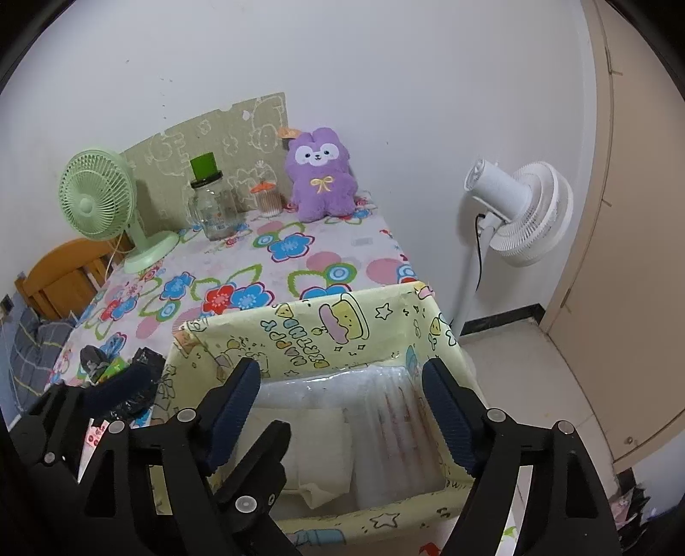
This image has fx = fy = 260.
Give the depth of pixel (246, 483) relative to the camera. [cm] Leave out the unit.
6.8
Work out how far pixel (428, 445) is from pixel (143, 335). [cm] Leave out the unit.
40.6
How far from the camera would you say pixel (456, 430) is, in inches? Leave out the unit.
2.9
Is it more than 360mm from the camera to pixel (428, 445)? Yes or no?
No
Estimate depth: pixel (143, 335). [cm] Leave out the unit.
32.2
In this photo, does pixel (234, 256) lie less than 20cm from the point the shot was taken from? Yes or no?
No
